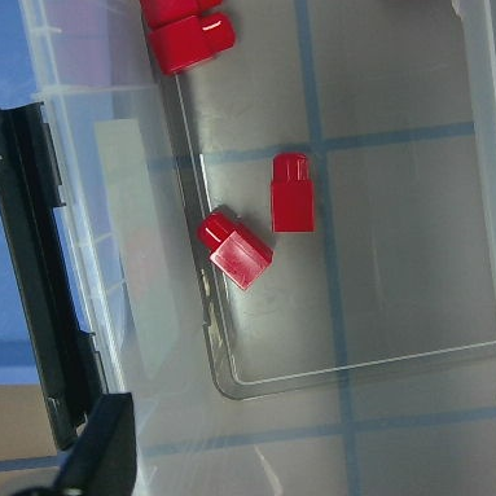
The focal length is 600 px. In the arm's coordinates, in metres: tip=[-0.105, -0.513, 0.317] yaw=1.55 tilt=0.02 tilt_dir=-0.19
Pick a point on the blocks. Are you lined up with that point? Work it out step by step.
Blocks: pixel (290, 192)
Where the gripper would land: (286, 216)
Offset right in the image ≈ 0.003 m
Offset up in the image ≈ 0.018 m
Image right, in the arm's axes = (cos(yaw), sin(yaw)) = (cos(1.55), sin(1.55)) = (0.021, 1.000)
Image up, in the arm's axes = (-sin(yaw), cos(yaw)) = (-1.000, 0.021)
Move = offset right · image right + offset up · image up = 0.003 · (0.021, 1.000) + 0.018 · (-1.000, 0.021) = (-0.018, 0.003) m
Goal = tip + move = (-0.105, -0.513) + (-0.018, 0.003) = (-0.123, -0.510) m
Distance to move = √((-0.018)² + 0.003²) = 0.018 m
Lined up (within 0.02 m)? 0.018 < 0.02, so yes
